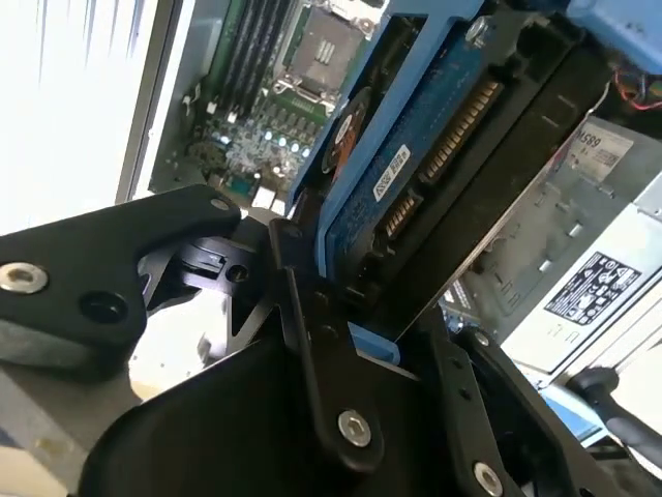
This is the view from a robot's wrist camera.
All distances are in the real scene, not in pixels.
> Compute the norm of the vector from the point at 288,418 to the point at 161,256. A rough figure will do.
Somewhere around 2 in.
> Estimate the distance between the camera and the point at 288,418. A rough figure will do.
About 3 in from the camera.
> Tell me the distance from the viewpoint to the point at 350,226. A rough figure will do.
It's about 5 in away.
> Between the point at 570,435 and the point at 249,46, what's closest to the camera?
the point at 570,435
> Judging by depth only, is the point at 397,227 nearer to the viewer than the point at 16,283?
no
